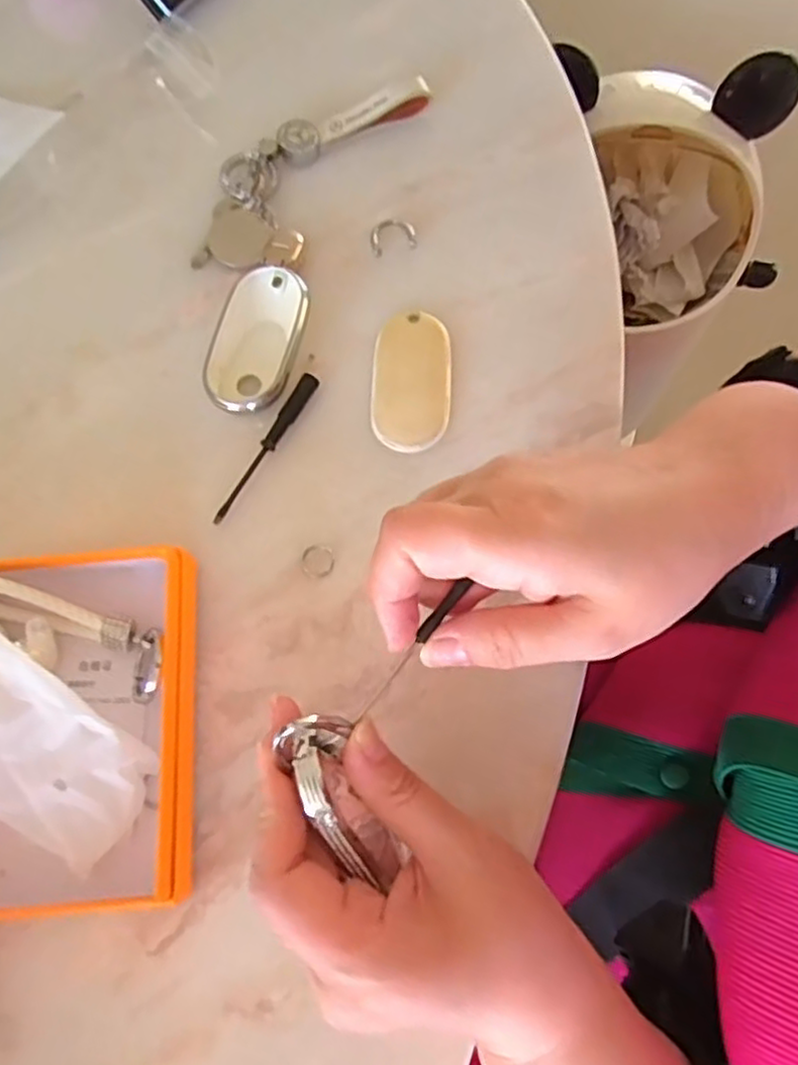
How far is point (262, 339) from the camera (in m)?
0.349
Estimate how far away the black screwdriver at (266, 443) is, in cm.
34.1
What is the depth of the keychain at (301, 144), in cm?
39.5
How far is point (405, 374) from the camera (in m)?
0.349
